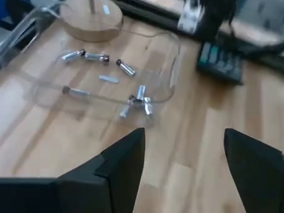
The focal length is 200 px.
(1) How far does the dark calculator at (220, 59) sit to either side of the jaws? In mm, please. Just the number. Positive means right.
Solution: 117
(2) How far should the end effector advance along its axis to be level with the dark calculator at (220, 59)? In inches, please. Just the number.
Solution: 16.3
